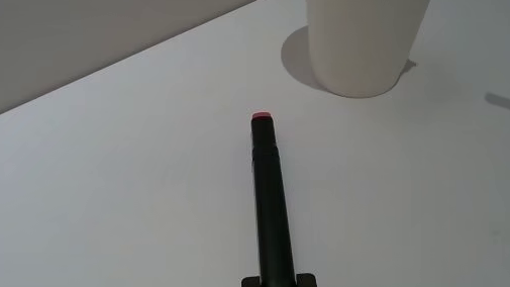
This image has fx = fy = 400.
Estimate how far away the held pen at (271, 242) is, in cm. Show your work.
Actual size ≈ 1.4 cm
Edge pixels: (258, 243), (290, 241)
Size in pixels = √((290 − 258)² + (243 − 241)²) = 32 px
Distance from the camera = focal length × actual size / size in pixels = 400 × 1.4 / 32 = 17.5 cm
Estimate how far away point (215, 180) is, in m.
0.229
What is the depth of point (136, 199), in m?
0.221
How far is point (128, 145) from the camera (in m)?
0.247
